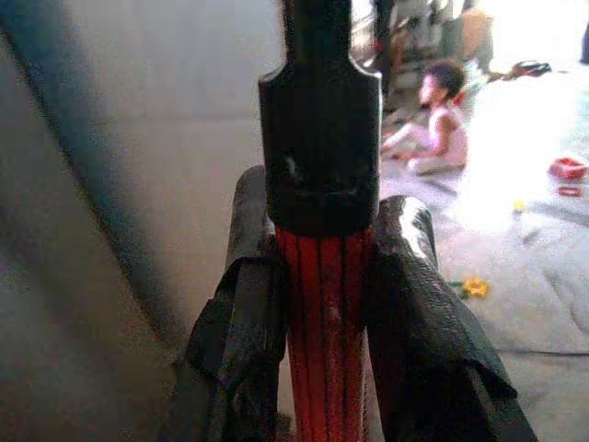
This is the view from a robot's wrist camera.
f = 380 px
distant one of the point at x=194, y=202, the point at x=538, y=360	The point at x=538, y=360
farthest of the point at x=321, y=149 and the point at x=294, y=318	The point at x=294, y=318
distance from camera to the point at x=399, y=273	7.1 centimeters
distance between the point at x=294, y=307 and the point at x=399, y=273	2.4 centimeters
